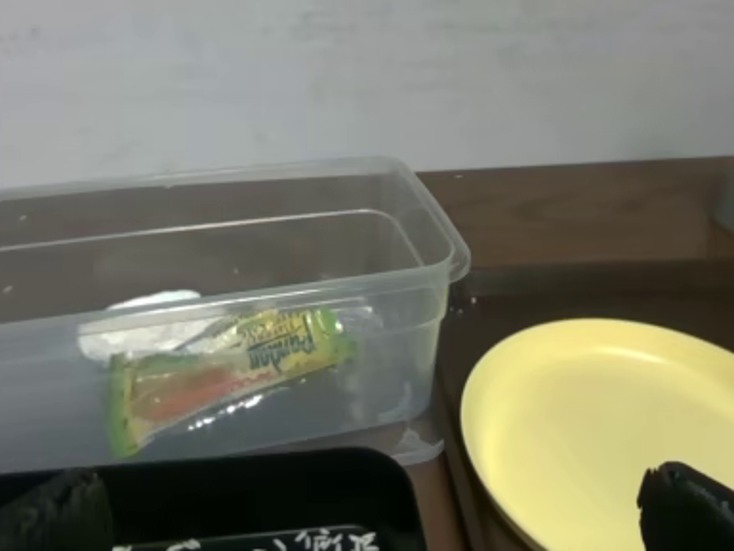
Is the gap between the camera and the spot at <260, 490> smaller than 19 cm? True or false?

False.

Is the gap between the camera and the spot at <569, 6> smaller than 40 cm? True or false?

False.

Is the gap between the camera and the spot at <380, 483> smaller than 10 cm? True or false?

False.

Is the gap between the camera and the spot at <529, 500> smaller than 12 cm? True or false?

False.

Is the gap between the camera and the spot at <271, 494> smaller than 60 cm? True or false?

True.

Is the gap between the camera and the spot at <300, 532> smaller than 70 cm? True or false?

True.

